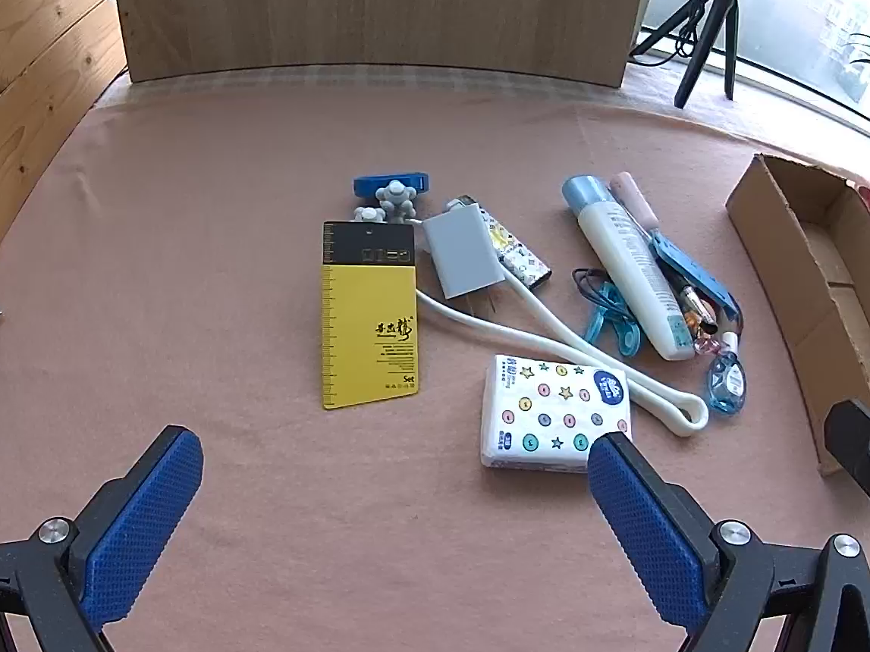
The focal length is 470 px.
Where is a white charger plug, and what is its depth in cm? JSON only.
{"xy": [463, 251], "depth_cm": 25.9}
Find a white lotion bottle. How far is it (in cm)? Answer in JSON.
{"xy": [626, 266], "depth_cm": 25.9}
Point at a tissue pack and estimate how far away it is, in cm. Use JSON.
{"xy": [554, 412], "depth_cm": 21.0}
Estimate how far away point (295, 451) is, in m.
0.224
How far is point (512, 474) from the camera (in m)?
0.220
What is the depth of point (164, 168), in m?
0.343
